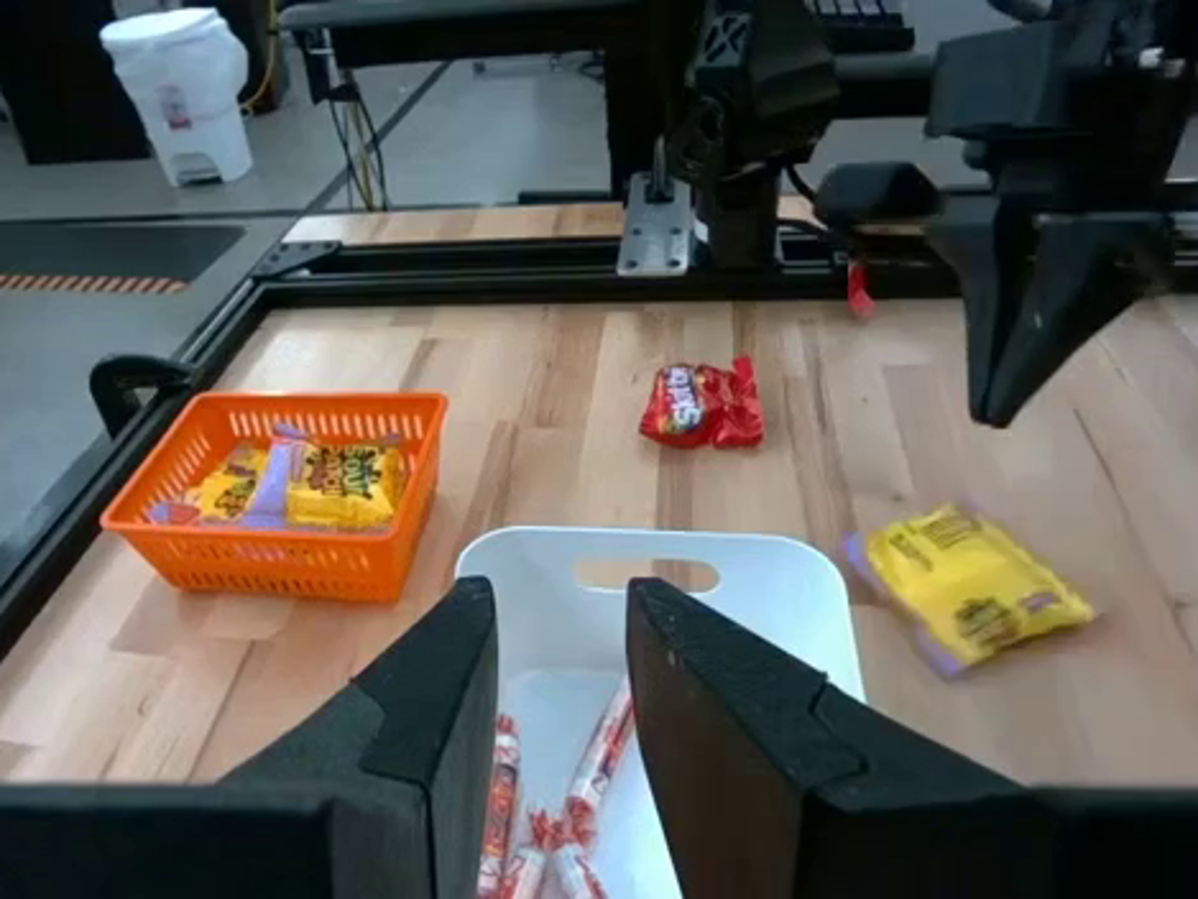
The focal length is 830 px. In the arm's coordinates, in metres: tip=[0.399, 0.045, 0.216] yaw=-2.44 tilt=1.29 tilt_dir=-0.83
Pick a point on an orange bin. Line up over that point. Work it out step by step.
Orange bin: pixel (346, 565)
Going straight down, the gripper lands: below the picture
Error right in the picture ≈ -0.099 m
Error up in the picture ≈ 0.211 m
Picture right, in the arm's axes = (cos(yaw), sin(yaw)) = (cos(-2.44), sin(-2.44)) = (-0.764, -0.645)
Picture up, in the arm's axes = (-sin(yaw), cos(yaw)) = (0.645, -0.764)
Move = error right × picture right + error up × picture up = -0.099 × (-0.764, -0.645) + 0.211 × (0.645, -0.764) = (0.212, -0.097) m
Goal = tip + move = (0.399, 0.045) + (0.212, -0.097) = (0.611, -0.052) m
Distance to move = √(0.212² + (-0.097)²) = 0.233 m
Already lined up (within 0.02 m)? 0.233 ≥ 0.02, so no
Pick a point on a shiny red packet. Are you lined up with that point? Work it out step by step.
Shiny red packet: pixel (703, 409)
Going straight down, the gripper lands: below the picture
Error right in the picture ≈ 0.089 m
Error up in the picture ≈ 0.320 m
Picture right, in the arm's axes = (cos(yaw), sin(yaw)) = (cos(-2.44), sin(-2.44)) = (-0.764, -0.645)
Picture up, in the arm's axes = (-sin(yaw), cos(yaw)) = (0.645, -0.764)
Move = error right × picture right + error up × picture up = 0.089 × (-0.764, -0.645) + 0.320 × (0.645, -0.764) = (0.138, -0.302) m
Goal = tip + move = (0.399, 0.045) + (0.138, -0.302) = (0.537, -0.257) m
Distance to move = √(0.138² + (-0.302)²) = 0.332 m
Lined up (within 0.02 m)? 0.332 ≥ 0.02, so no
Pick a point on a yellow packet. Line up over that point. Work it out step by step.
Yellow packet: pixel (982, 598)
Going straight down, the gripper lands: below the picture
Error right in the picture ≈ 0.178 m
Error up in the picture ≈ 0.175 m
Picture right, in the arm's axes = (cos(yaw), sin(yaw)) = (cos(-2.44), sin(-2.44)) = (-0.764, -0.645)
Picture up, in the arm's axes = (-sin(yaw), cos(yaw)) = (0.645, -0.764)
Move = error right × picture right + error up × picture up = 0.178 × (-0.764, -0.645) + 0.175 × (0.645, -0.764) = (-0.023, -0.249) m
Goal = tip + move = (0.399, 0.045) + (-0.023, -0.249) = (0.376, -0.204) m
Distance to move = √((-0.023)² + (-0.249)²) = 0.250 m
Already lined up (within 0.02 m)? 0.250 ≥ 0.02, so no
